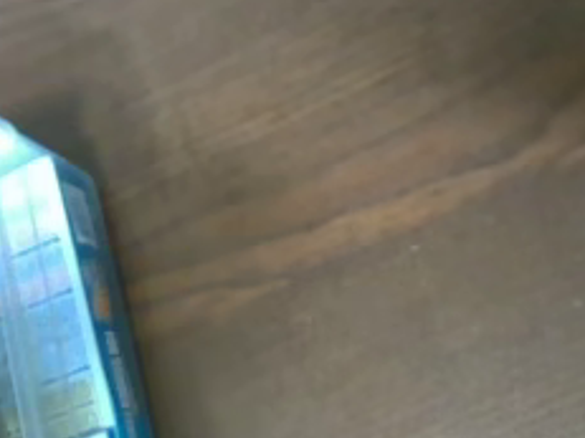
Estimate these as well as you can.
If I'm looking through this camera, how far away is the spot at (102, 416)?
387mm
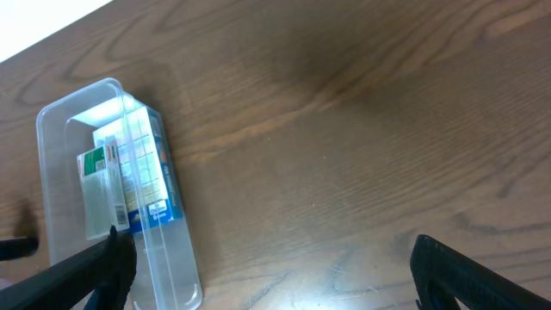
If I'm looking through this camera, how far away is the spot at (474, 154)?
324mm
